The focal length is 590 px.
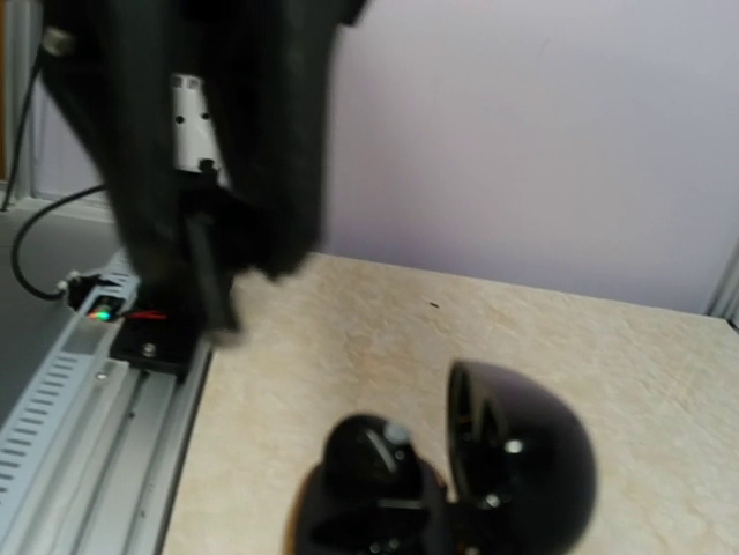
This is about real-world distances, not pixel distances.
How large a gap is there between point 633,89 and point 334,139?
390 millimetres

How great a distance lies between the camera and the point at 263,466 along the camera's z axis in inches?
15.91

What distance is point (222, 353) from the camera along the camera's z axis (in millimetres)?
510

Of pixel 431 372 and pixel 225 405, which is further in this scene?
pixel 431 372

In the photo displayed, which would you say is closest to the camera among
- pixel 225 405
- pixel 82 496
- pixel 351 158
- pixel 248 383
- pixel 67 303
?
pixel 82 496

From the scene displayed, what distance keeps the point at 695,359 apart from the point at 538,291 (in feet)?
0.719

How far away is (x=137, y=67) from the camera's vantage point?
3.22 inches

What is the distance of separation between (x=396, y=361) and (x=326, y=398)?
9.5 centimetres

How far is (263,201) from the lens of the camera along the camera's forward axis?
0.332 feet

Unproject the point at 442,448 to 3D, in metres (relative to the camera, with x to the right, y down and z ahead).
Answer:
(0.063, 0.135, 0.458)

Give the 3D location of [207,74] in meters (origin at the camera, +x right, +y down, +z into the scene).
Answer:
(-0.039, -0.051, 0.140)

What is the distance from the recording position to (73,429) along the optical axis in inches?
15.26

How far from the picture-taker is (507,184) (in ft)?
2.462

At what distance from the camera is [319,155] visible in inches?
3.80

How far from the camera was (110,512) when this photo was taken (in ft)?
1.106

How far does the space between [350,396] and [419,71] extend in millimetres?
397

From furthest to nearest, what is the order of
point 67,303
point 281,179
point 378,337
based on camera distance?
point 378,337, point 67,303, point 281,179

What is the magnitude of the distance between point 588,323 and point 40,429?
605 mm

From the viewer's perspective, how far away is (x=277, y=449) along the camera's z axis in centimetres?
42.2

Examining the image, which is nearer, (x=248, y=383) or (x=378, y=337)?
(x=248, y=383)

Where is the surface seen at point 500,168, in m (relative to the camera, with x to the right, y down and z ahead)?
(0.176, -0.141, 0.739)

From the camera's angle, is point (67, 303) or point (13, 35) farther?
point (13, 35)

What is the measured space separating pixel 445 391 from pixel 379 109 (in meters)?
0.353
